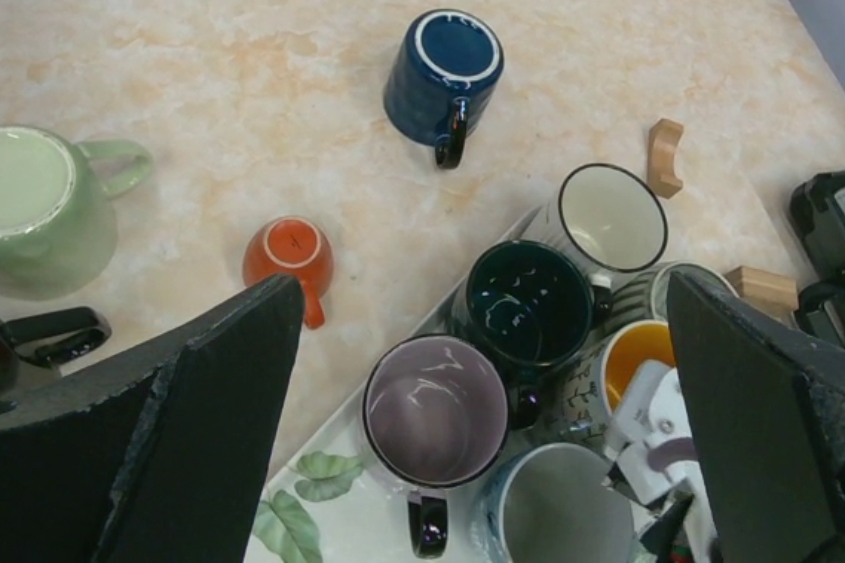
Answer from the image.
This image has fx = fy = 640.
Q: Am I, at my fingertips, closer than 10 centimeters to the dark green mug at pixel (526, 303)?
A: no
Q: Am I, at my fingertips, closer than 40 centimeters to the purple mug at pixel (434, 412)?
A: yes
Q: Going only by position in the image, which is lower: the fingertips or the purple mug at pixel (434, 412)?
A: the purple mug at pixel (434, 412)
